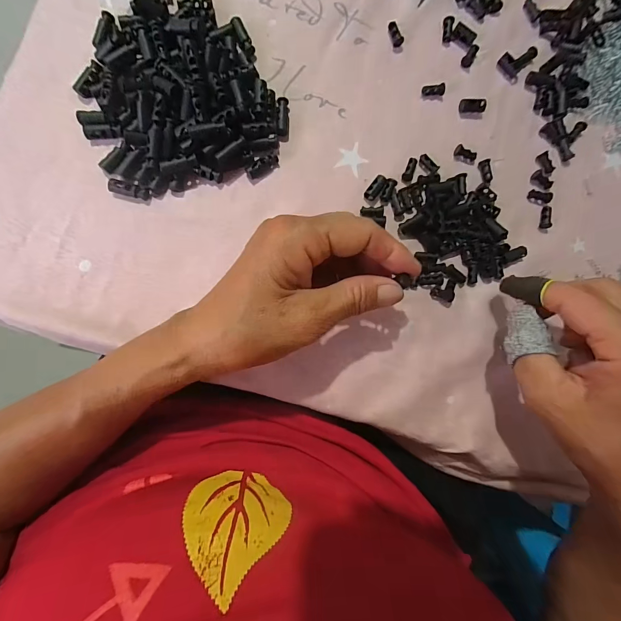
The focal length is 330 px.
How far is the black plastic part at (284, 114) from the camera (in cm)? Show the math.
Endpoints: (283, 96), (283, 136)
True size ≈ 2.9 cm
Size in pixels = 136 - 96 = 40 px
Depth = focal length * true size / size in pixels = 330 * 2.9 / 40 = 23.9 cm
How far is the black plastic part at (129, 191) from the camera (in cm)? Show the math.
Endpoints: (107, 185), (151, 196)
True size ≈ 3.1 cm
Size in pixels = sqrt((151 - 107)^2 + (196 - 185)^2) = 45 px
Depth = focal length * true size / size in pixels = 330 * 3.1 / 45 = 22.7 cm
